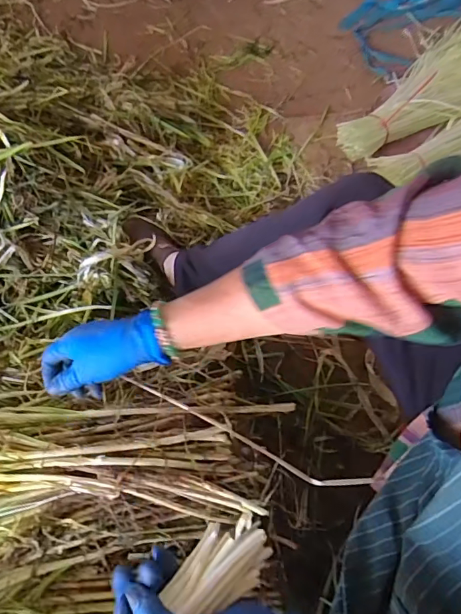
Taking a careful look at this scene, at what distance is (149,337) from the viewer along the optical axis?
0.396 m

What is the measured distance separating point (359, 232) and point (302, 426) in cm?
47.6

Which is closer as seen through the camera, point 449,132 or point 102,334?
point 102,334

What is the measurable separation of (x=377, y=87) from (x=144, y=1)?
2.311 feet

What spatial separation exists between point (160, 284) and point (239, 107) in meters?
0.552

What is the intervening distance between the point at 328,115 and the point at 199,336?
2.874ft

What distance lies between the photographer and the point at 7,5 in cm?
123.4

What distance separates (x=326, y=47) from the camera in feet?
3.948

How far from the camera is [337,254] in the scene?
0.359 metres

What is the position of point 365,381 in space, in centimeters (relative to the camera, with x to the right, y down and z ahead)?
(21.8, 12.3, 78.7)

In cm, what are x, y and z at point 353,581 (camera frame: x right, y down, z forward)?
(10.9, 24.8, 42.9)

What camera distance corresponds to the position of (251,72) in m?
1.155

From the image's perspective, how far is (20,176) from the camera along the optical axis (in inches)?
30.55

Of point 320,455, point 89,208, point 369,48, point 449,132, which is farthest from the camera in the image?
point 369,48

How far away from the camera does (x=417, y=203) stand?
1.080 ft

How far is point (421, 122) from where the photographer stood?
3.344 ft

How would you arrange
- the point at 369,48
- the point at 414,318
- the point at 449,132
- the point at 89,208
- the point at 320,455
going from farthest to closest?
the point at 369,48 → the point at 449,132 → the point at 89,208 → the point at 320,455 → the point at 414,318

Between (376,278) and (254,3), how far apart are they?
1.261m

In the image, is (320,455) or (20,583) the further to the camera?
(320,455)

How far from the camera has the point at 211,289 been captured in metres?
0.393

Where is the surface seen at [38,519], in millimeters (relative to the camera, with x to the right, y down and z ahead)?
(-185, 205, 426)

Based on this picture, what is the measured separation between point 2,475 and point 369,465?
543mm

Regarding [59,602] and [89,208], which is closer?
[59,602]
